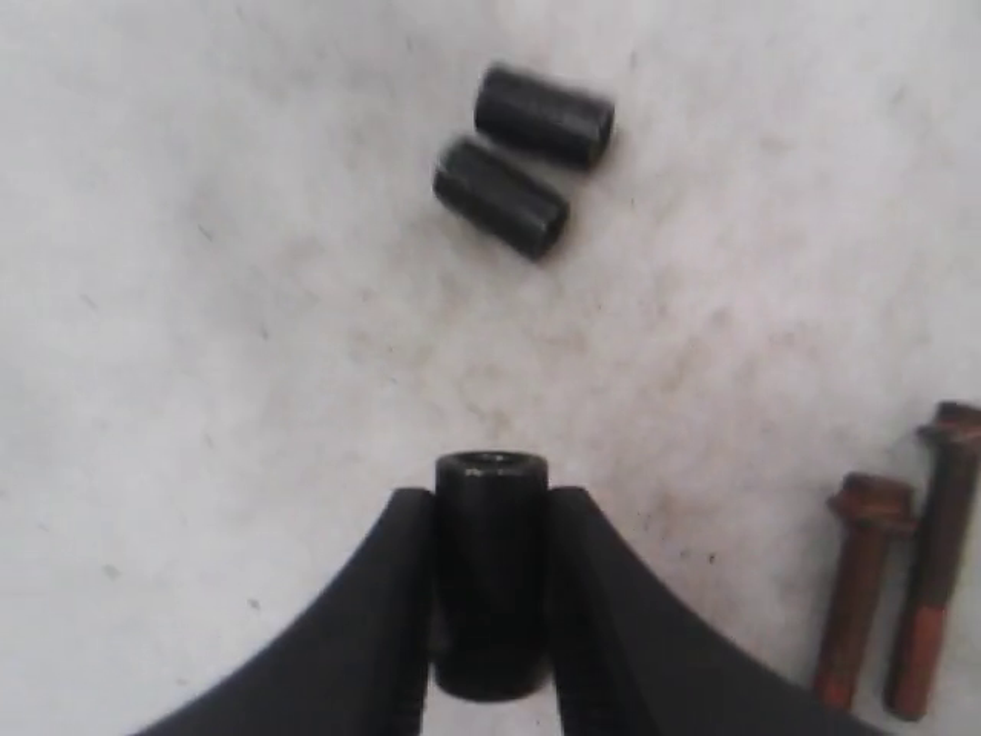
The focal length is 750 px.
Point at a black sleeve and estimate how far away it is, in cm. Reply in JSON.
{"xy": [491, 583], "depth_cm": 10.6}
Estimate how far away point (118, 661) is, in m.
0.228
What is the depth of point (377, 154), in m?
0.216
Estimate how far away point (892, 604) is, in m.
0.188
